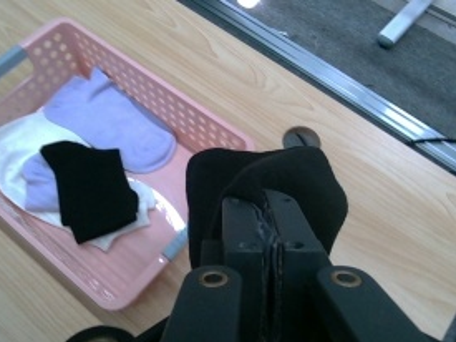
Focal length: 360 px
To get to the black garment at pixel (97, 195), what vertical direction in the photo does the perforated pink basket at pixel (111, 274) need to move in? up
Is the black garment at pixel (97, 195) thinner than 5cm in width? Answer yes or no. no
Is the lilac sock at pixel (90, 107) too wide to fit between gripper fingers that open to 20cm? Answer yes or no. no
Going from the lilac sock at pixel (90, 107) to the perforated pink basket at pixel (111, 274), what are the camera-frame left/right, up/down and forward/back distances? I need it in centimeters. right by 5, down by 20, back by 7
